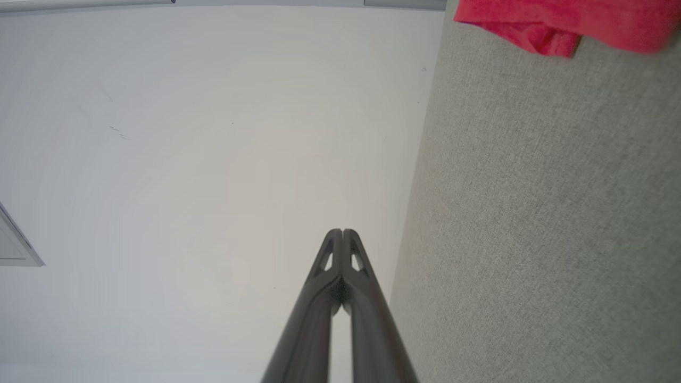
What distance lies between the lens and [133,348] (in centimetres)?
90.9

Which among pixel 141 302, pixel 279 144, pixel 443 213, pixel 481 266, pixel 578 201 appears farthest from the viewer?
pixel 141 302

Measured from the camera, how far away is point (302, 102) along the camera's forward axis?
575 millimetres

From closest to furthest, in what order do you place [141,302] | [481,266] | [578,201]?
[578,201]
[481,266]
[141,302]

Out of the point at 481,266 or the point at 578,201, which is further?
the point at 481,266

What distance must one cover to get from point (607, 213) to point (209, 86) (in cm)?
63.2

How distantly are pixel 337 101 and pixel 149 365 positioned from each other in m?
1.178

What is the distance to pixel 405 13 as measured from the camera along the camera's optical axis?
502mm

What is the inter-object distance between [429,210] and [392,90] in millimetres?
342

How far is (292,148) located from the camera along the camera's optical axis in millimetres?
618

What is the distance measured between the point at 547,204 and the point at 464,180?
0.303 ft

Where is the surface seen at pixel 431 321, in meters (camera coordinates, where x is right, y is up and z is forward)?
(0.110, -0.157, 0.310)

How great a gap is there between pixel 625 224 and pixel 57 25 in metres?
0.861

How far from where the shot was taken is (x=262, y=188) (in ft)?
2.164

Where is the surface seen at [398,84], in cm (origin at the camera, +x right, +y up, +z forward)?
(12.8, 22.7, 56.2)

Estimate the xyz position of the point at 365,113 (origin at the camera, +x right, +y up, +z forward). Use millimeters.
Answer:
(59, 171, 588)

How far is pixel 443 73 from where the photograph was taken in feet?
1.016

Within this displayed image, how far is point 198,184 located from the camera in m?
0.648

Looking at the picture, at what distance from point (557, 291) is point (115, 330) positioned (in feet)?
4.017

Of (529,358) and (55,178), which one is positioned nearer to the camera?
(529,358)

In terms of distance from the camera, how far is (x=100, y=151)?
603mm

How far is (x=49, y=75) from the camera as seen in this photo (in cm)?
52.6

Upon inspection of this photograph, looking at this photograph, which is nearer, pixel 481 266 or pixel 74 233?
pixel 481 266
